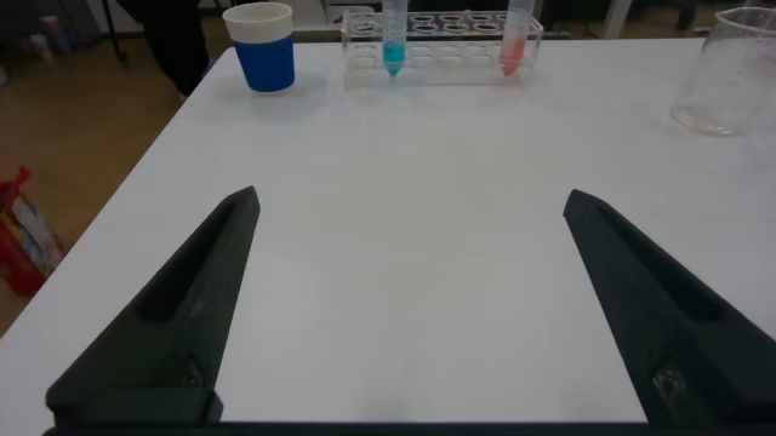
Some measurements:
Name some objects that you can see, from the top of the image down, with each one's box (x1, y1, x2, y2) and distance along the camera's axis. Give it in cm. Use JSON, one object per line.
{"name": "blue and white paper cup", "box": [223, 2, 295, 92], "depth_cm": 42.2}
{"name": "clear glass beaker", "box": [671, 7, 776, 134], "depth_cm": 37.2}
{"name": "clear plastic tube rack", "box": [342, 11, 543, 87], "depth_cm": 58.2}

